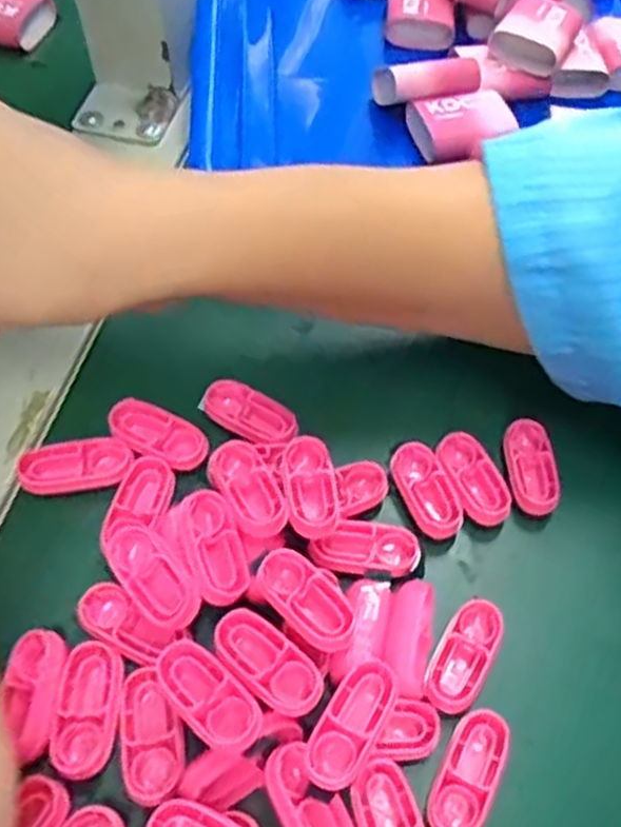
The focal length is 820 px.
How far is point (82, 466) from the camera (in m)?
0.26
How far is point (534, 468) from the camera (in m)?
0.28
